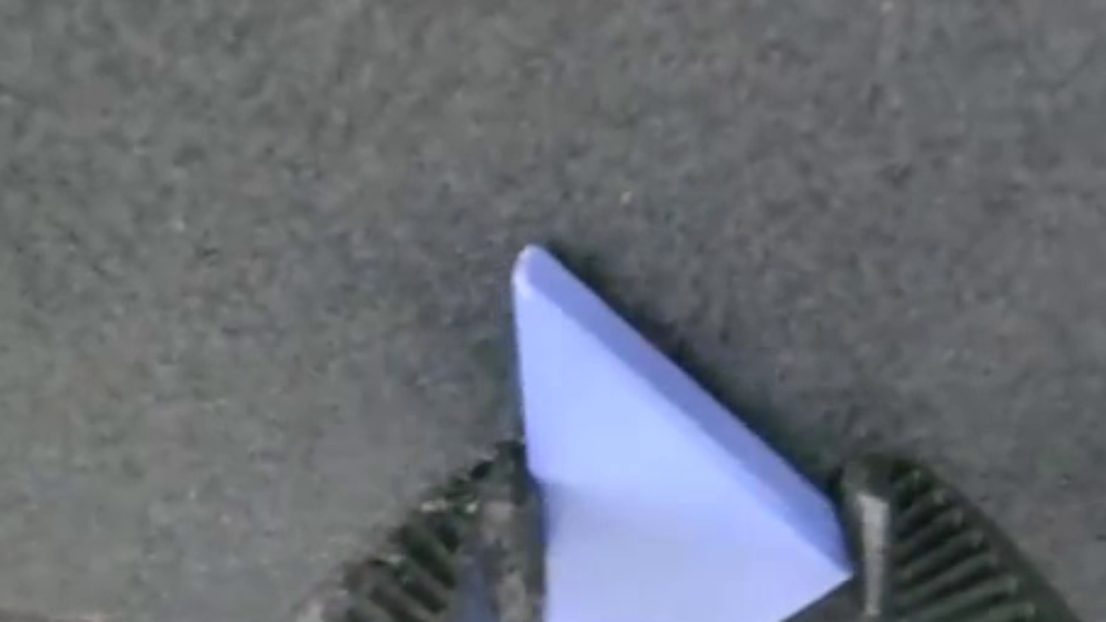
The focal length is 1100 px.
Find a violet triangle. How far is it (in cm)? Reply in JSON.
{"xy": [642, 494], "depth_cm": 12.5}
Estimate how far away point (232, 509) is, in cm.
13.6
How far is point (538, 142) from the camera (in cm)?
10.6
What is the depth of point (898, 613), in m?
0.10
